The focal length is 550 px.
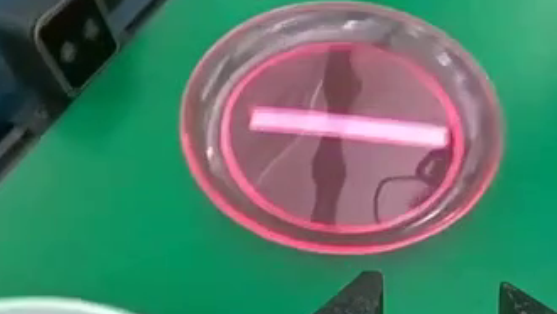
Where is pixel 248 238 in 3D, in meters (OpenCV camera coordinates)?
(-0.012, 0.036, 0.247)

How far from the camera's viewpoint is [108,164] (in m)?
0.276

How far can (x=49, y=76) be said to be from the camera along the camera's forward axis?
286mm

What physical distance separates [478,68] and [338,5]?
8.8cm

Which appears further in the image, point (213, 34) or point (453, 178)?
point (213, 34)

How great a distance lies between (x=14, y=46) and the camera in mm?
277

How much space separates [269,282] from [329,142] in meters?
0.079

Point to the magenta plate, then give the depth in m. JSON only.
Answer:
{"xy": [341, 125], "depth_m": 0.281}

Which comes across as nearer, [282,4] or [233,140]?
[233,140]

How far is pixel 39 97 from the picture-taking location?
0.299 meters

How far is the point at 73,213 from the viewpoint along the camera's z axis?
26.0 centimetres

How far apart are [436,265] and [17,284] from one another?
0.568 feet

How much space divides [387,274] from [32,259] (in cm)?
14.8

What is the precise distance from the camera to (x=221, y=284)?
23.4 cm

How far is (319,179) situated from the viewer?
262mm

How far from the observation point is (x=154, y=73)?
0.312m

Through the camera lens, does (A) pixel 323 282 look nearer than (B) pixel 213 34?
Yes

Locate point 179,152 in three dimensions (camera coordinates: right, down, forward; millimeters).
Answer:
(-46, -1, 278)
